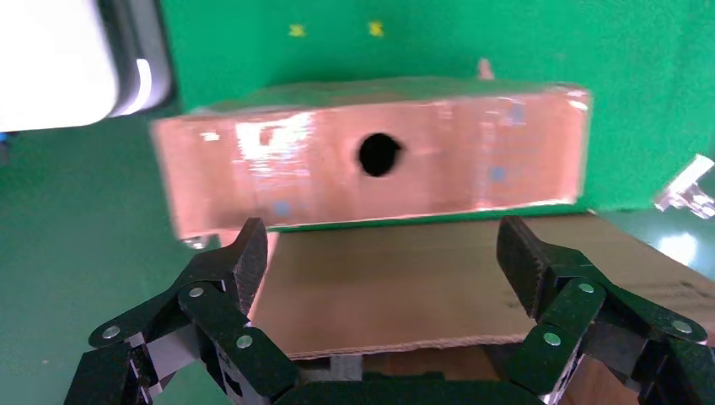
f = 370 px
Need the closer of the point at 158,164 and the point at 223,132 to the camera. The point at 223,132.
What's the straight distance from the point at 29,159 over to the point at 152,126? 152 millimeters.
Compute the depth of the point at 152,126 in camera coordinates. 398 millimeters.
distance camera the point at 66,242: 453 millimeters.
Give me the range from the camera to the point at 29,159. 412 millimeters.
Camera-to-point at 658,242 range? 452 millimeters.
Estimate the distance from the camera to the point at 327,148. 206 millimeters.
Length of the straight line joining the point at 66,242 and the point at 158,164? 170 millimeters.
